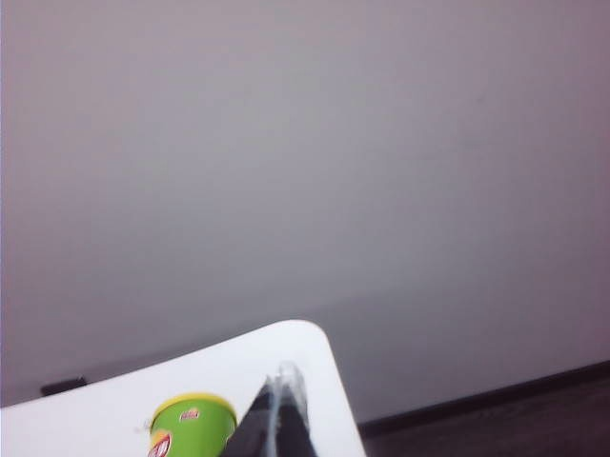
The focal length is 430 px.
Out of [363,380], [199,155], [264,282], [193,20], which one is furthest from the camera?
[363,380]

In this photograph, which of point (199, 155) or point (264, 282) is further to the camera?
point (264, 282)

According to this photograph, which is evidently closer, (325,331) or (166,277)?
(166,277)

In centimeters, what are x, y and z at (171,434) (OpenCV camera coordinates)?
(-10.7, 15.9, 33.3)

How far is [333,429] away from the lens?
0.386 metres

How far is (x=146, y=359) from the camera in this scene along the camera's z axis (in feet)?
2.914

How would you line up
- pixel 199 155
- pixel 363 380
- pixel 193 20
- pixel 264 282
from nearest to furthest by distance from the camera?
pixel 193 20 < pixel 199 155 < pixel 264 282 < pixel 363 380

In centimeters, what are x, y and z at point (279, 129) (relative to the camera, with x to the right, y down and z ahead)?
(-5.1, -16.4, 72.4)

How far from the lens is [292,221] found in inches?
31.62

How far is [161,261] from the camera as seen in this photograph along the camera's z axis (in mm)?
799

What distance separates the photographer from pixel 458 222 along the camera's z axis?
0.855 metres

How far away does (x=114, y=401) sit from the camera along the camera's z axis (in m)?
0.459

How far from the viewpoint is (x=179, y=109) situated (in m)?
0.688

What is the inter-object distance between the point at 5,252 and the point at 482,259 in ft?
2.942

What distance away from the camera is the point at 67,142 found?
0.685 metres

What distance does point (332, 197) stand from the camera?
0.794 metres

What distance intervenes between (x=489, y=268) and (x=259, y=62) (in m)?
0.616

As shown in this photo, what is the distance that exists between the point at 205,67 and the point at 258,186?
0.210 m

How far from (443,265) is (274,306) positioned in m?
0.356

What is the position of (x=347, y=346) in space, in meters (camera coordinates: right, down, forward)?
(0.081, 0.260, 0.948)

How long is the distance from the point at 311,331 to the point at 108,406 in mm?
227

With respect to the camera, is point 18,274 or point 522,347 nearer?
point 18,274

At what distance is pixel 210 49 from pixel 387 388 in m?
0.813
